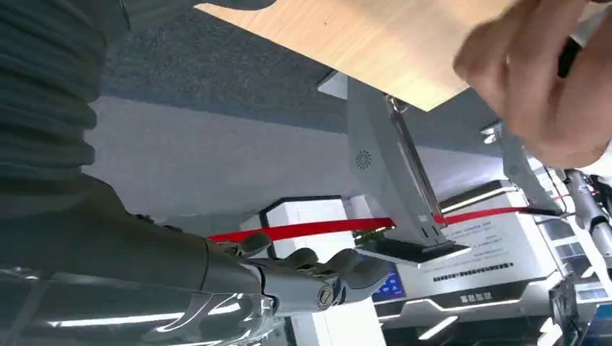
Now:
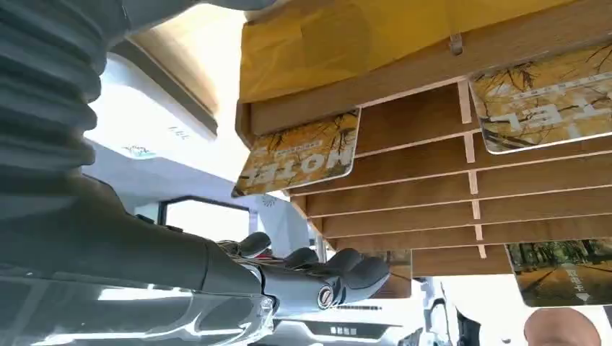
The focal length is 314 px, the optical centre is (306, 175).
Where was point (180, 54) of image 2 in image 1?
out of view
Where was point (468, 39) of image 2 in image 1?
out of view
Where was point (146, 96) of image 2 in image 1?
out of view
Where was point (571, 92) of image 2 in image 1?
out of view
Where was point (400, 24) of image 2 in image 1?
out of view
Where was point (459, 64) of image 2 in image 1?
out of view
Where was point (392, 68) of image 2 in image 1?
out of view
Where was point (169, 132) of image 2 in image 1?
out of view
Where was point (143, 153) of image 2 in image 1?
out of view
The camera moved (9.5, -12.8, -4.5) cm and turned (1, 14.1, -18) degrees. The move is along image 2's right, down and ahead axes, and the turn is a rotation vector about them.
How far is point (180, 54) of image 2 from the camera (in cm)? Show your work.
Match in image 1: out of view, so can't triangulate
Estimated depth ≈ 19.8 cm
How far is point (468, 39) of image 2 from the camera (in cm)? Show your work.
Match in image 1: out of view, so can't triangulate
Estimated depth ≈ 11.4 cm
